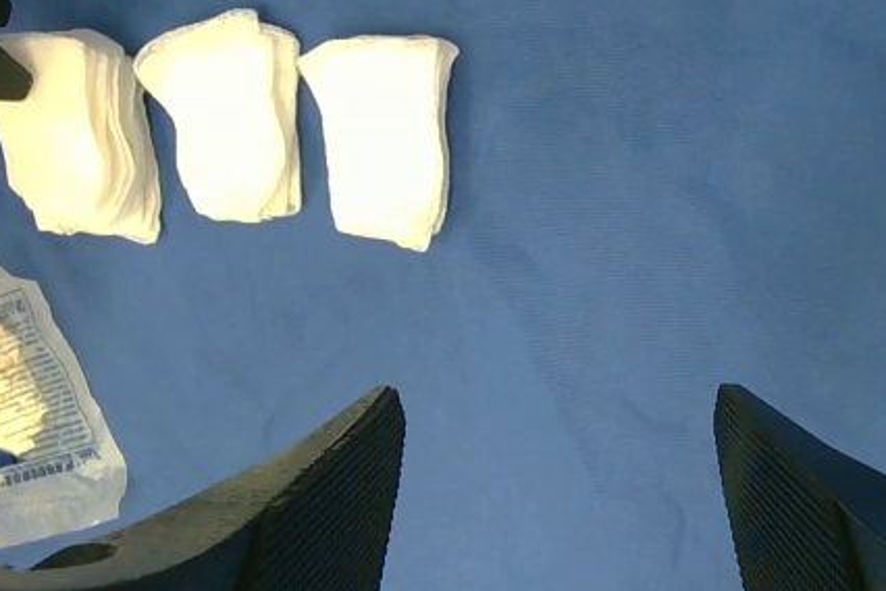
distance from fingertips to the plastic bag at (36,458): 13.6 in
